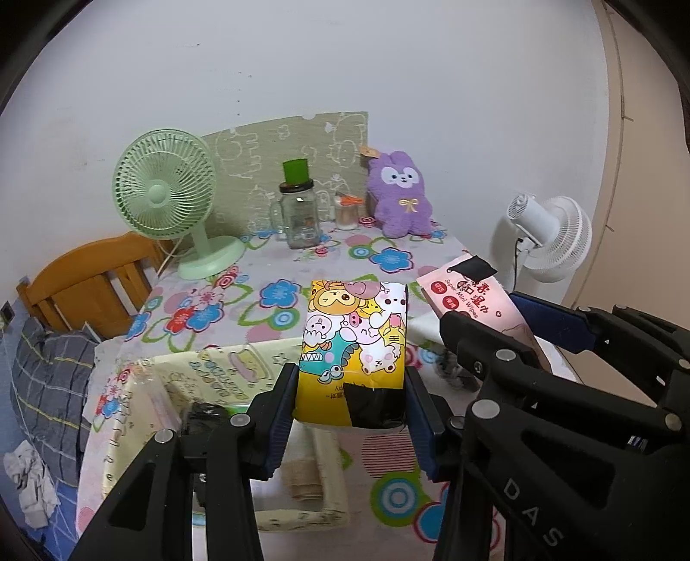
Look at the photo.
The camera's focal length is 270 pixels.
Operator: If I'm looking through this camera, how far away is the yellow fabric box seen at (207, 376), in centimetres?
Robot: 22.9 cm
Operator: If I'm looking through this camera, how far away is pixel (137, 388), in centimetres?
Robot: 19.2 cm
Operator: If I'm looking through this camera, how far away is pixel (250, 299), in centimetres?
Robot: 43.8 cm
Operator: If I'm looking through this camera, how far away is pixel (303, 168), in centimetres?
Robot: 47.8 cm
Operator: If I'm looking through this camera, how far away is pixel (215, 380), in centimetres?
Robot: 23.4 cm
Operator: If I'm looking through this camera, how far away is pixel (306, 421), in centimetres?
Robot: 9.8 cm
